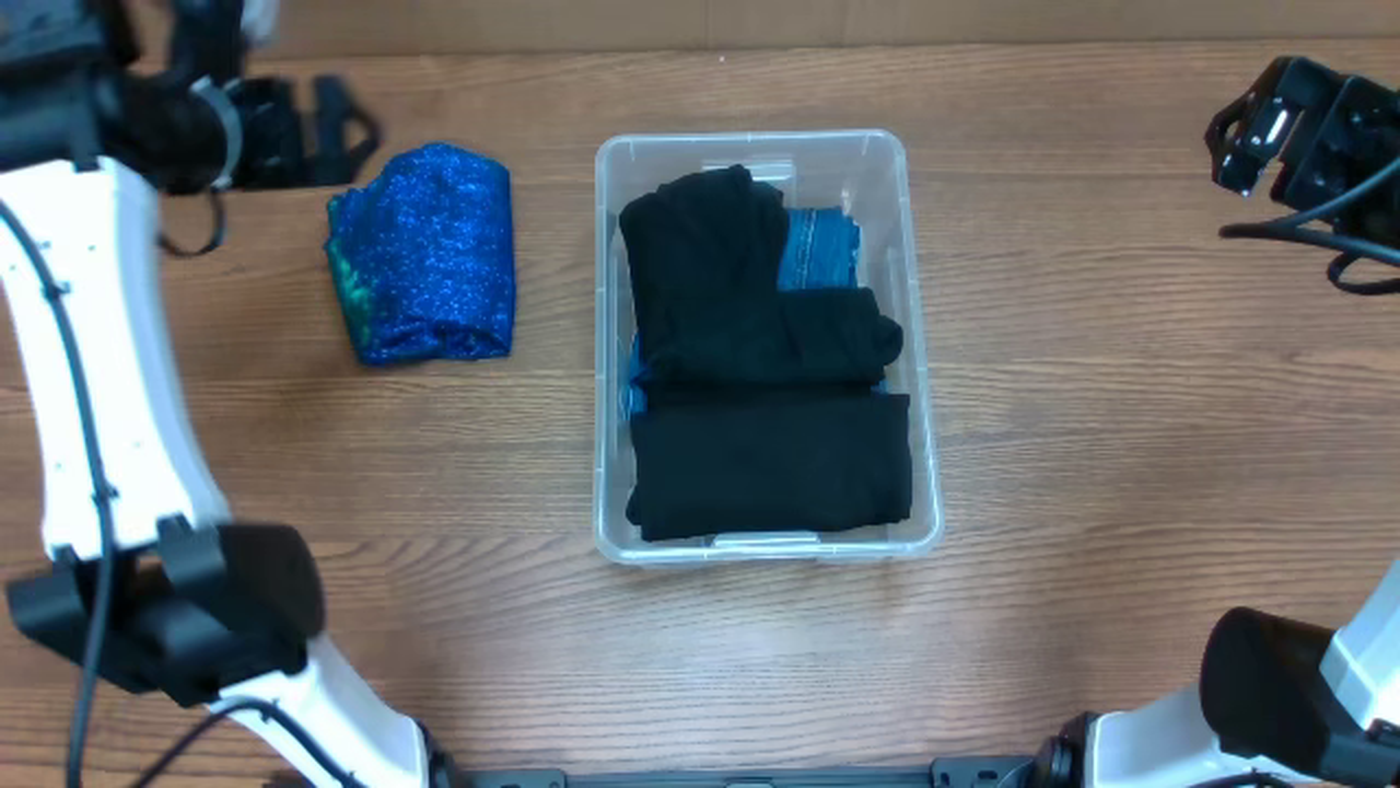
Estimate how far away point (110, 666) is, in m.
0.456
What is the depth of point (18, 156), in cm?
44.7
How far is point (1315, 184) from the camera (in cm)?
49.0
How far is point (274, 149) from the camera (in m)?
0.617
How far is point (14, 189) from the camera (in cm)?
44.5
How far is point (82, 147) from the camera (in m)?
0.449
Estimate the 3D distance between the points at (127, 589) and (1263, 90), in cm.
61.4
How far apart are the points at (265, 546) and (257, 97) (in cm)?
29.7
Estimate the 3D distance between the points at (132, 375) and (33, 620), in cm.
10.9
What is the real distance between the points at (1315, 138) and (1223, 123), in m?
0.079
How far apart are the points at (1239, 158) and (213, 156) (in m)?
0.568
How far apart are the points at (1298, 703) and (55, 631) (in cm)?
52.4
